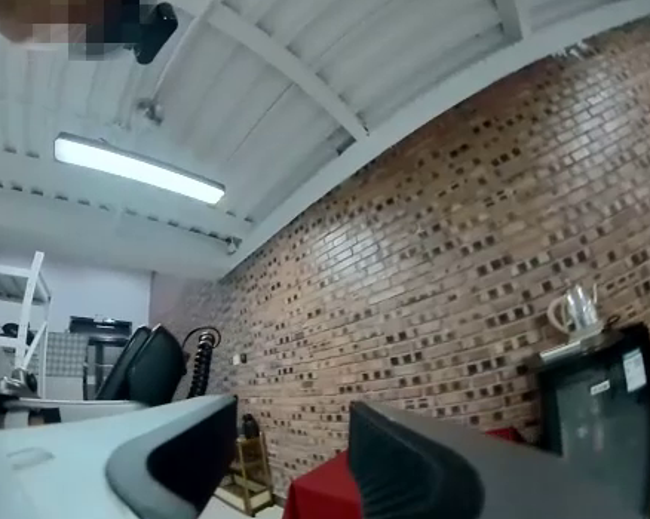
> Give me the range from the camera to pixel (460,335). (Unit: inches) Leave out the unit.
42.7
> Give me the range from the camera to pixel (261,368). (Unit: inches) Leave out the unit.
72.8
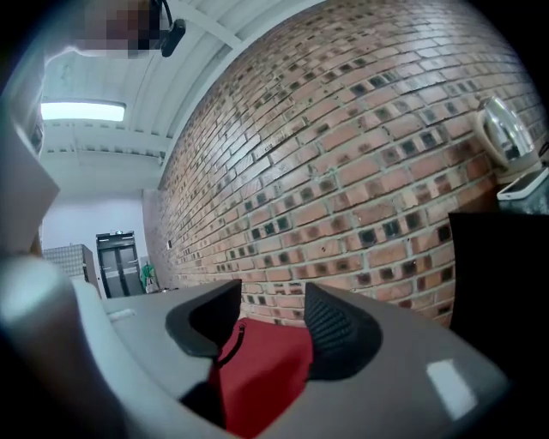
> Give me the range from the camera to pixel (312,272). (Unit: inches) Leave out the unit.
18.9
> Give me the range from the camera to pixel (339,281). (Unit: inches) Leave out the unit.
16.7
